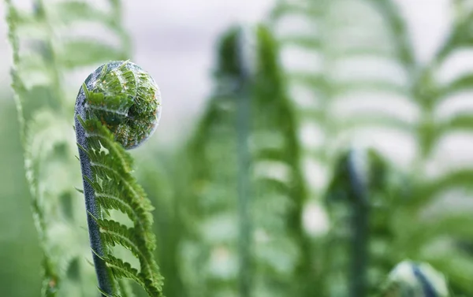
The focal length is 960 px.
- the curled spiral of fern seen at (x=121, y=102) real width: 0.030 metres
